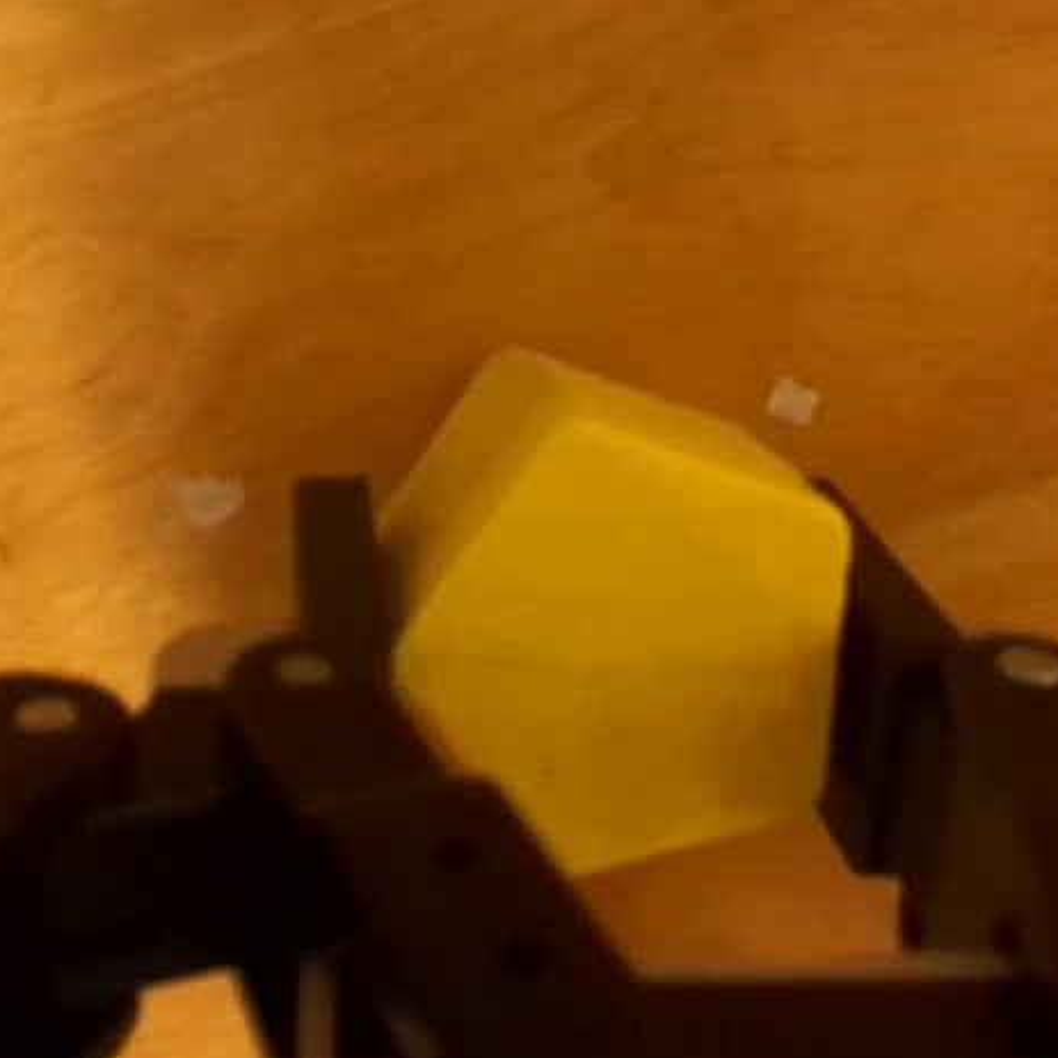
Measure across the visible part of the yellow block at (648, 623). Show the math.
Actual span ≈ 3.7 cm
Edges: (398, 594), (836, 645)
Span in pixels = sqrt((836 - 398)^2 + (645 - 594)^2) = 441 px
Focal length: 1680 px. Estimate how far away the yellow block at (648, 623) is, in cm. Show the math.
Depth = focal length * actual span / span in pixels = 1680 * 3.7 / 441 = 14.1 cm
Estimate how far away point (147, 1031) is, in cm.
19.3
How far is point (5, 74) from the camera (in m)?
0.17
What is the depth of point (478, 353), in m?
0.17
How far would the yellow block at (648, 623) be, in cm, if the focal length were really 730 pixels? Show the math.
Depth = focal length * actual span / span in pixels = 730 * 3.7 / 441 = 6.1 cm
